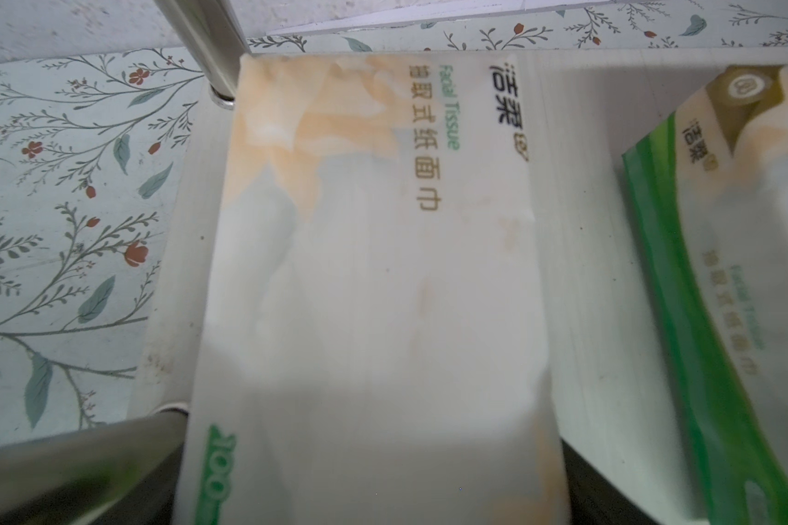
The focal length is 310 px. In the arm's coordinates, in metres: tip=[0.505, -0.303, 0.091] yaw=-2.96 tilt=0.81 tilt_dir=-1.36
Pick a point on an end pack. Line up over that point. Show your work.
End pack: at (375, 260)
Going straight down, the gripper lands at: (385, 395)
Offset right in the picture: about 0.000 m
Offset up in the picture: about 0.037 m
Picture right, in the arm's axes = (cos(yaw), sin(yaw)) = (cos(-2.96), sin(-2.96)) = (-0.984, -0.181)
Picture up, in the arm's axes = (-sin(yaw), cos(yaw)) = (0.181, -0.984)
Move = offset right * picture right + offset up * picture up = 0.000 * (-0.984, -0.181) + 0.037 * (0.181, -0.984) = (0.007, -0.036) m
Target = tip + move = (0.505, -0.303) + (0.007, -0.036) = (0.512, -0.339) m
Distance to move = sqrt(0.007^2 + (-0.036)^2) = 0.037 m
Lined up before the move (within 0.02 m)? 0.037 >= 0.02, so no
